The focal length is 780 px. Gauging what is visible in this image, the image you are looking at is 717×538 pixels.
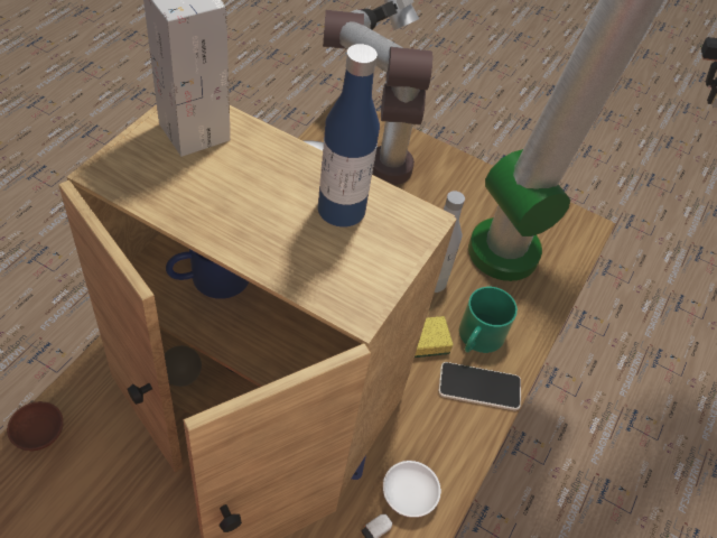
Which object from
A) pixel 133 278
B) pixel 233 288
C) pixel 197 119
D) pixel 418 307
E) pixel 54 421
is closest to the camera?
pixel 133 278

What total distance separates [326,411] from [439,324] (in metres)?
0.54

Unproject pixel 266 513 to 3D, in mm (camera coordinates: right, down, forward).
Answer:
(-124, 329, 1049)

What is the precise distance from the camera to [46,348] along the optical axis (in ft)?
7.03

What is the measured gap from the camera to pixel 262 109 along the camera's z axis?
111.80 inches

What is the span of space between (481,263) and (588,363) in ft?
3.12

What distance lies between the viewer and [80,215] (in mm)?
920

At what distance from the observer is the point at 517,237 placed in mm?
1457

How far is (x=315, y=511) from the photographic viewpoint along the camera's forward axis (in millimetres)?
1148

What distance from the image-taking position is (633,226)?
266.9 centimetres

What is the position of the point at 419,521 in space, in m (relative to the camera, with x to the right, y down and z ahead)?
(0.094, 0.389, 1.204)

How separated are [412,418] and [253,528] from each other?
0.35 m

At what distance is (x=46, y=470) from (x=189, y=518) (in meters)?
0.23

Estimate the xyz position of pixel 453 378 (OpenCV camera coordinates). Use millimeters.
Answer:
(165, 190, 1360)

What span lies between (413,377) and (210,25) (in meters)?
0.72

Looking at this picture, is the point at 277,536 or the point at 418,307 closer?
the point at 418,307

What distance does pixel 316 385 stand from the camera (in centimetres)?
83.1

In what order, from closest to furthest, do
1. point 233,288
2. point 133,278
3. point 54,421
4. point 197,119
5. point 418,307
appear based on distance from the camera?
1. point 133,278
2. point 197,119
3. point 418,307
4. point 233,288
5. point 54,421

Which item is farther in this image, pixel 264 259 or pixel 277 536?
pixel 277 536

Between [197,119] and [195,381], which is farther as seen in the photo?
[195,381]

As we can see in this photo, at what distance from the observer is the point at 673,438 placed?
217.6 centimetres

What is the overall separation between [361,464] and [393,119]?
0.66m

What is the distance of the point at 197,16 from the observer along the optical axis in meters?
0.85
